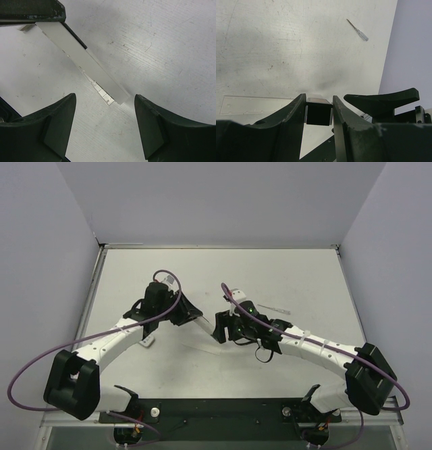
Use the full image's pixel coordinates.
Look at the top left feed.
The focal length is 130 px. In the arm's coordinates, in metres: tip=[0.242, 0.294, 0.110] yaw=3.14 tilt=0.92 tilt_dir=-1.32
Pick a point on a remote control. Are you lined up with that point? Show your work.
Remote control: at (84, 62)
Spot straight below the gripper: (111, 95)
Error right in the picture: about -0.022 m
Error up in the picture: about 0.039 m
Picture right, in the arm's axes = (cos(yaw), sin(yaw)) = (cos(3.14), sin(3.14)) = (-1.000, 0.002)
Picture up, in the arm's axes = (-sin(yaw), cos(yaw)) = (-0.002, -1.000)
Move = error right * picture right + error up * picture up = -0.022 * (-1.000, 0.002) + 0.039 * (-0.002, -1.000) = (0.022, -0.039) m
New position = tip + move = (0.242, 0.294) + (0.022, -0.039) = (0.264, 0.255) m
Length of the move = sqrt(0.022^2 + (-0.039)^2) = 0.045 m
Lined up (within 0.02 m)? 0.045 >= 0.02, so no
